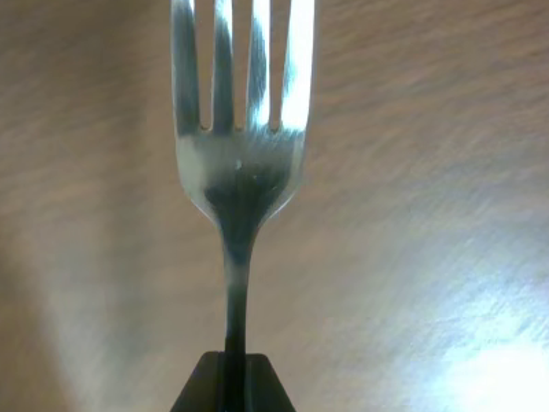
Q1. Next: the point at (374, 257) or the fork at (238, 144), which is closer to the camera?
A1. Should be the fork at (238, 144).

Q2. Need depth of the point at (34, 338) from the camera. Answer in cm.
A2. Roughly 17.8 centimeters from the viewpoint.

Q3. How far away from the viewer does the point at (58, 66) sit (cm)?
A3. Around 14.9 centimeters.

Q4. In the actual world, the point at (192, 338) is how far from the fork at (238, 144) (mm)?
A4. Roughly 118 millimeters in a straight line.

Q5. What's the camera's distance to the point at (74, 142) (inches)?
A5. I'd estimate 6.1 inches.

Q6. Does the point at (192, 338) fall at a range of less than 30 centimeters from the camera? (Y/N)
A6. Y

